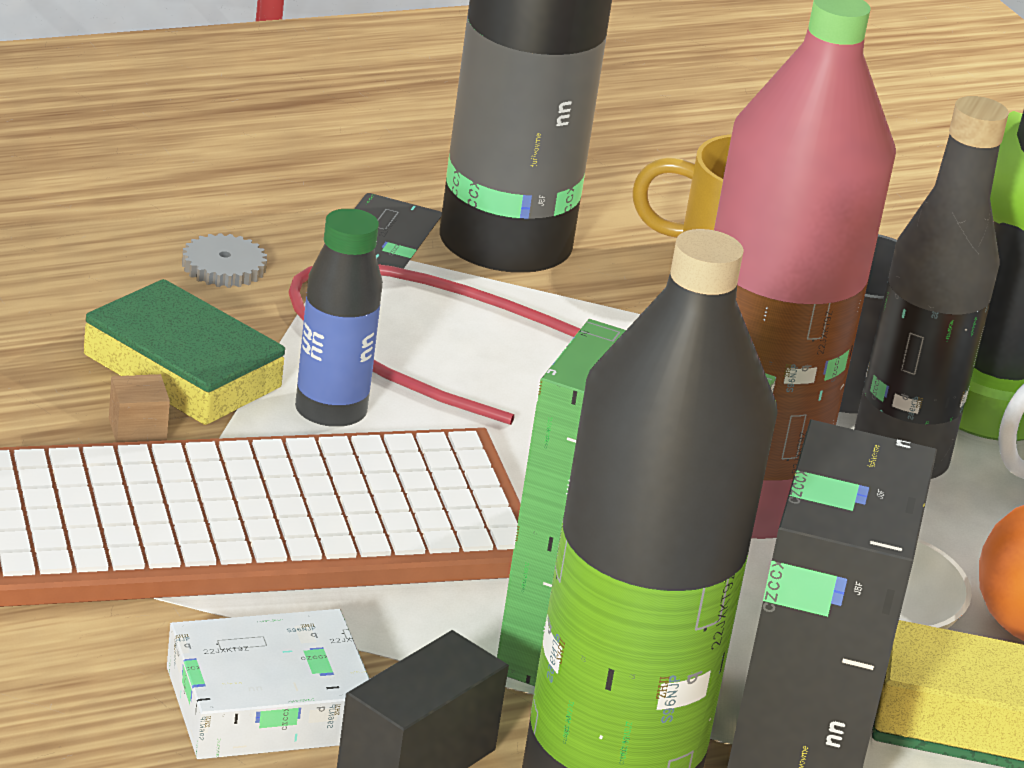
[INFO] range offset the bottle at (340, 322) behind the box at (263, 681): 0.2 m
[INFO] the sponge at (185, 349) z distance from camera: 1.7 m
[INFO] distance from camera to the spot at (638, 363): 1.3 m
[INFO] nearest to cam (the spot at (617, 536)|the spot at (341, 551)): the spot at (617, 536)
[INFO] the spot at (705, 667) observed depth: 1.4 m
